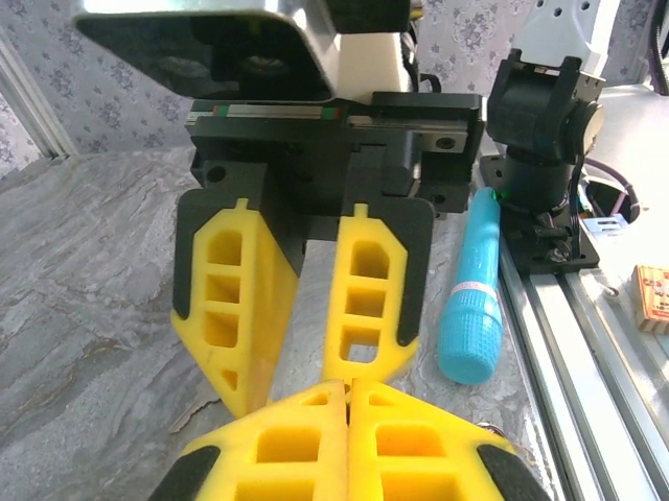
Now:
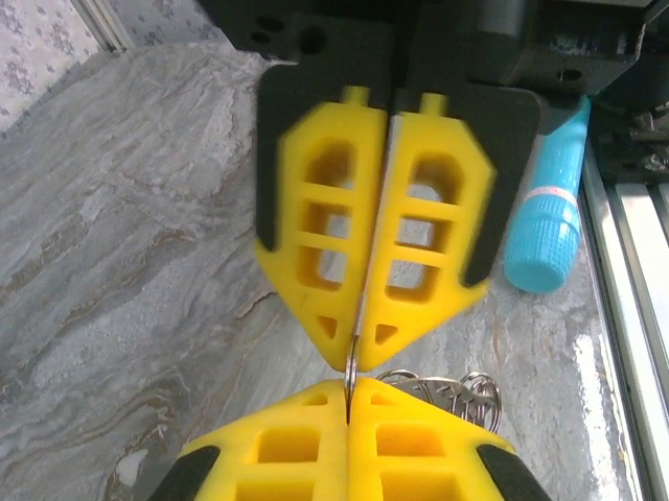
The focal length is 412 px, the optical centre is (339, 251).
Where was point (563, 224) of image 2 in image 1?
[486, 317]
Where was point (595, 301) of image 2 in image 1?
[525, 388]
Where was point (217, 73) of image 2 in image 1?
[161, 180]
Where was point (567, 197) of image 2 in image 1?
[487, 291]
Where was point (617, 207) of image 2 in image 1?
[533, 296]
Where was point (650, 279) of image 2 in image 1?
[570, 362]
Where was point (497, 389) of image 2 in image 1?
hidden
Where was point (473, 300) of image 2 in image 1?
moved
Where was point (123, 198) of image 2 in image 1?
[53, 307]
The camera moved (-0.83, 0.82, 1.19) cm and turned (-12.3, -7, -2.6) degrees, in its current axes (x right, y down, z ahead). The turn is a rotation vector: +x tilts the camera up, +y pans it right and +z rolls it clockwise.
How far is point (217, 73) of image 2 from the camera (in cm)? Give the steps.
Same point in image 1: (161, 180)
Lens distortion: small
Corrected for the turn = (161, 180) rotated by (12.3, 7, 2.6) degrees = (214, 82)
Disparity in y = 82 − 73 = 9 px, too small to triangulate
Estimated depth ≈ 56.4 cm
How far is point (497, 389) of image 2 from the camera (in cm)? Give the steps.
Same point in image 1: hidden, so can't triangulate
Estimated depth ≈ 24.5 cm
